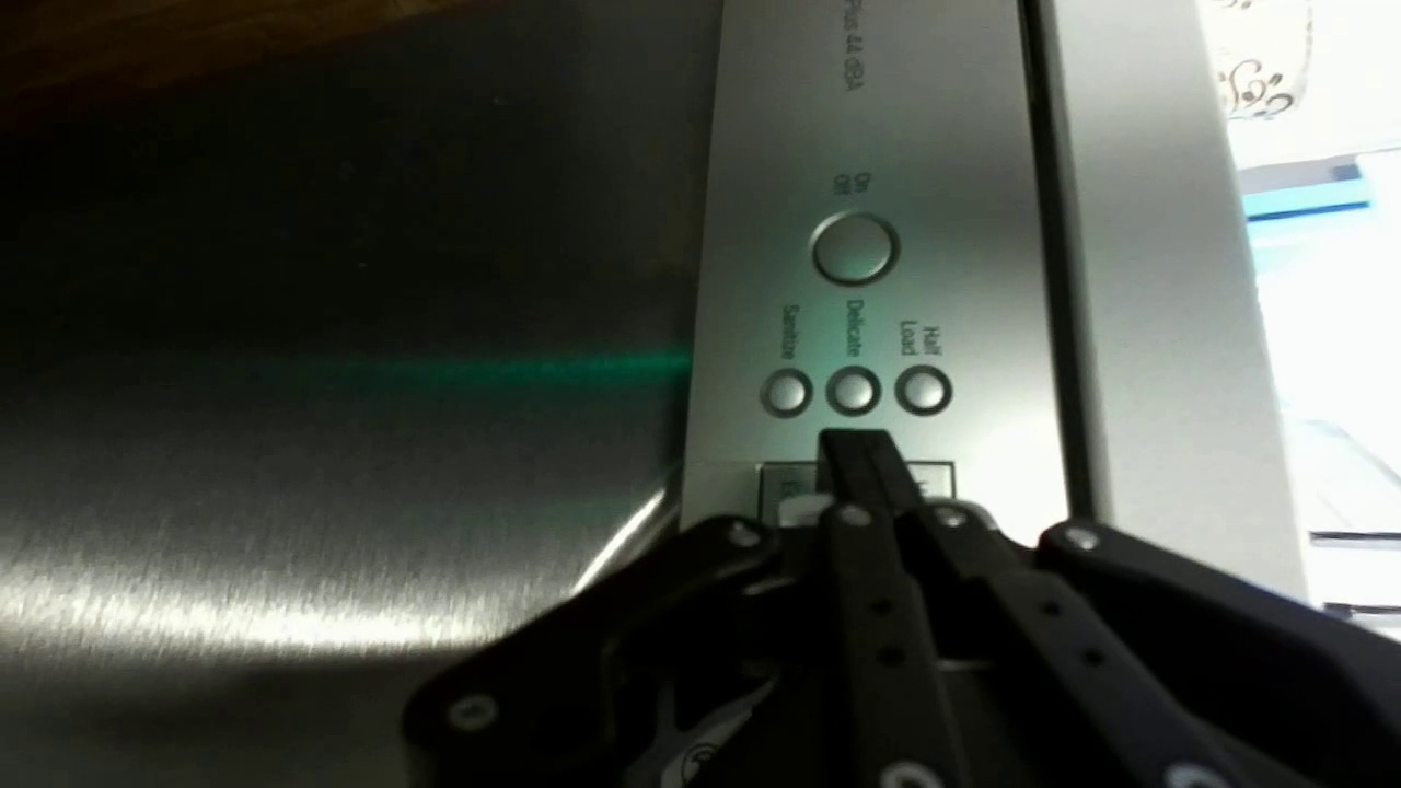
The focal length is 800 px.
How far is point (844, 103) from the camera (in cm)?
23.4
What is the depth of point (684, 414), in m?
0.220
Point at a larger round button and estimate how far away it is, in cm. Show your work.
Pixel: (854, 247)
Endpoints: (813, 249), (895, 249)
Size in the image = 895 − 813 = 82 px
Physical size ≈ 2.2 cm
Distance = focal length × physical size ÷ size in the image = 800 × 2.2 ÷ 82 = 21.5 cm
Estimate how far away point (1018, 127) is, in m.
0.221
